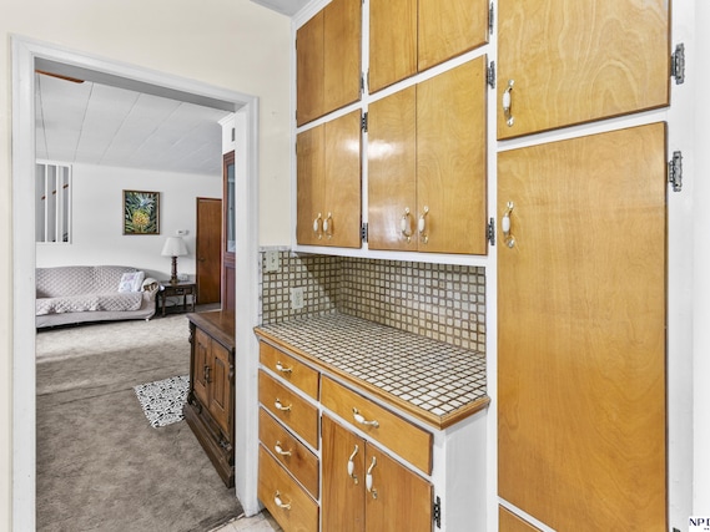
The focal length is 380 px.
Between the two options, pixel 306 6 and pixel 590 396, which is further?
pixel 306 6

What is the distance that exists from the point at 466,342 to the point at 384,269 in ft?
1.99

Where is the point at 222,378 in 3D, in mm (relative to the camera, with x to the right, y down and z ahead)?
(-803, 681, 2305)

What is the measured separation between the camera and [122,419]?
2.94 m

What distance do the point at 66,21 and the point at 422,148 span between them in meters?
1.41

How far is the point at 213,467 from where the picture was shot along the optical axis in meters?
2.33

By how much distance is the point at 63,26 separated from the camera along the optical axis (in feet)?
4.61

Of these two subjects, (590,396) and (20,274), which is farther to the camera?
(20,274)

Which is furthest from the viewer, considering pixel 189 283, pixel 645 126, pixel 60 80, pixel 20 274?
pixel 189 283

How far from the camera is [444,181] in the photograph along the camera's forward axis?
126 cm

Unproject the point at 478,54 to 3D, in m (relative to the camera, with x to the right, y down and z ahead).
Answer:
(0.37, -0.64, 1.16)

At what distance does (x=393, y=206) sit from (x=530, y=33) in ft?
2.20

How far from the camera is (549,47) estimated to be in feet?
3.20

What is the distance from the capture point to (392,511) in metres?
1.17

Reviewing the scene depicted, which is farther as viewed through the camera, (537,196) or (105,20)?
(105,20)

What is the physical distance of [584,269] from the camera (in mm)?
922

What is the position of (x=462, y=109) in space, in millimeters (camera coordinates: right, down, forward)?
(336, -493, 1203)

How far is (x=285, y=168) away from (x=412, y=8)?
96 centimetres

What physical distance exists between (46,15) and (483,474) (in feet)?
7.07

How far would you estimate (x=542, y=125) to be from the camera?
99 centimetres

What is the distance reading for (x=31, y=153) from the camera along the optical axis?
1.34 meters

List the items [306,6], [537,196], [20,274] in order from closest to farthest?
1. [537,196]
2. [20,274]
3. [306,6]

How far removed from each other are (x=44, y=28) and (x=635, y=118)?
189 centimetres
